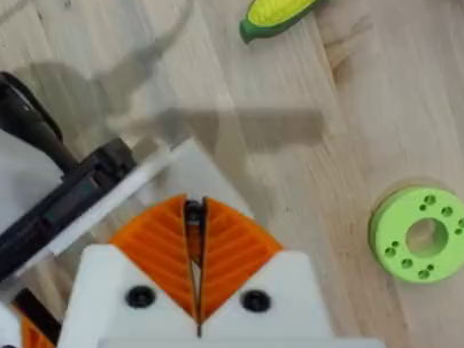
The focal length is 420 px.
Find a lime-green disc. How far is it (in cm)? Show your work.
Position in the image: (420, 225)
Opposite edges: (417, 281), (425, 187)
Size in the image = √((425 - 417)² + (281 - 187)²) = 94 px
True size ≈ 8.6 cm
Depth = focal length · true size / size in the image = 420 · 8.6 / 94 = 38.4 cm
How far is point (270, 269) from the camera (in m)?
0.13
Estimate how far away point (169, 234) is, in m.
0.15
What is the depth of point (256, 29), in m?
0.34
